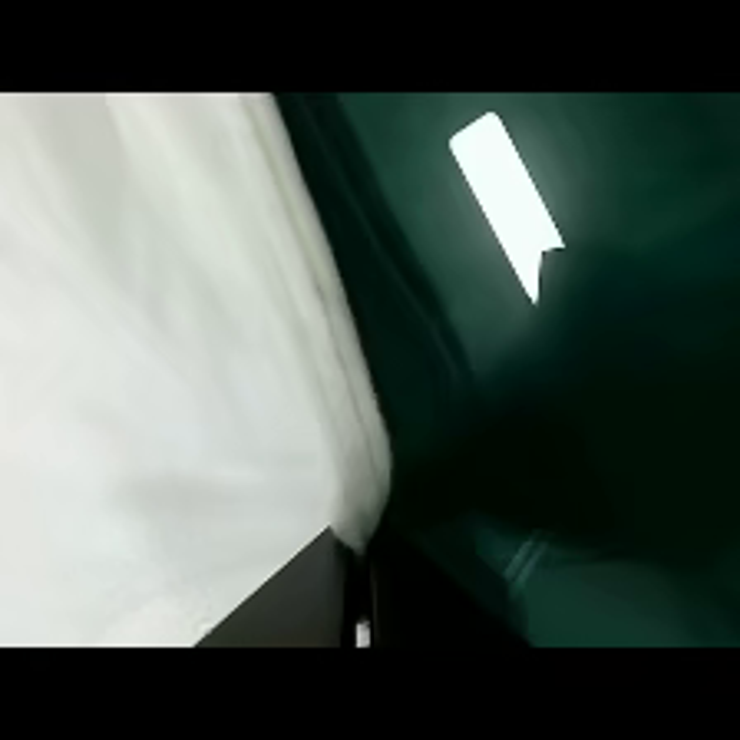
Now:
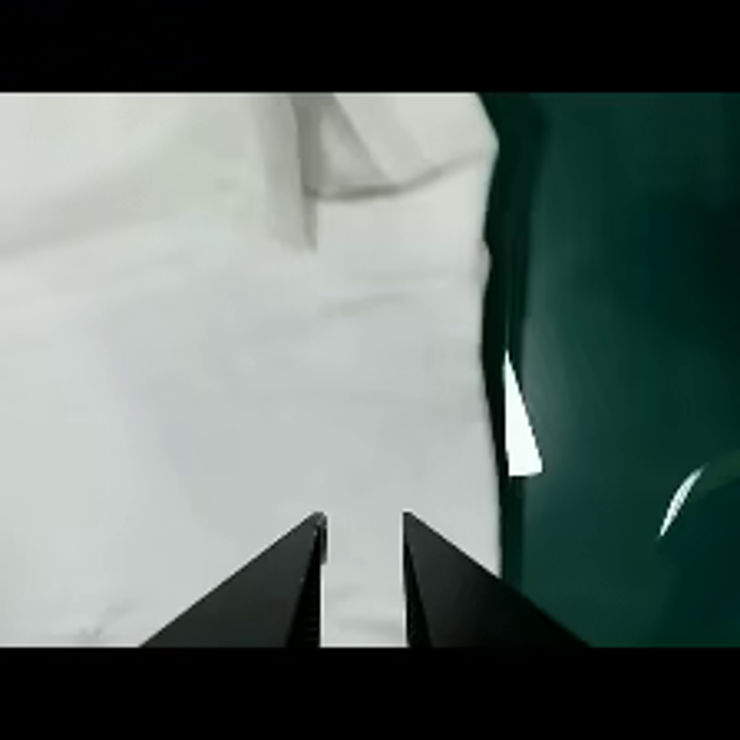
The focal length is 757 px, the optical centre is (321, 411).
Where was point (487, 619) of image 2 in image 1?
on the gripper
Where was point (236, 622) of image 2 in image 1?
on the gripper
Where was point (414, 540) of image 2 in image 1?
on the gripper
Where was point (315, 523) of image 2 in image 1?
on the gripper
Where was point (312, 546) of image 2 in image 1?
on the gripper
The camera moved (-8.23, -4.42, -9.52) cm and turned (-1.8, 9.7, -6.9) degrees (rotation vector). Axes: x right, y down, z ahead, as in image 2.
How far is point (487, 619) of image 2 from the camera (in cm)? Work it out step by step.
Same point in image 1: it moves with the camera, so can't triangulate
Depth ≈ 11.3 cm
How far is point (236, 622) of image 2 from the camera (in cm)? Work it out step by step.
Same point in image 1: it moves with the camera, so can't triangulate
Depth ≈ 11.4 cm
